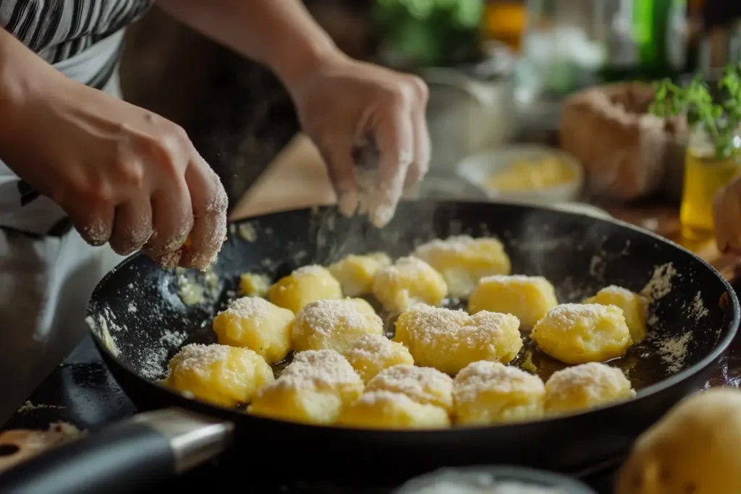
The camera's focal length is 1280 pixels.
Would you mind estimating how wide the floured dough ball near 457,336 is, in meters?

0.031m.

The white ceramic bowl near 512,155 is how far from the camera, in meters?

0.977m.

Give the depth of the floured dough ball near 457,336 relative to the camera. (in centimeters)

63.4cm.

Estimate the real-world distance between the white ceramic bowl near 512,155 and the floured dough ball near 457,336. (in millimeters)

368mm.

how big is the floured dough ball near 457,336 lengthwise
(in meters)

0.063m.

